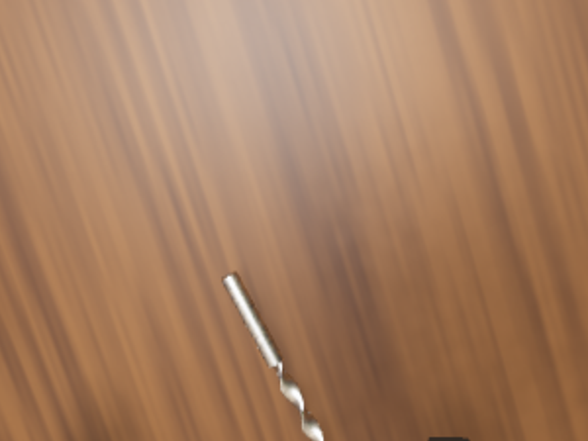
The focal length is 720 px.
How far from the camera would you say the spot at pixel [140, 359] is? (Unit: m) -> approximately 0.174 m
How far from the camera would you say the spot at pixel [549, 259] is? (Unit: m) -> approximately 0.166 m
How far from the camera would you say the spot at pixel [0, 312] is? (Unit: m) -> approximately 0.175 m
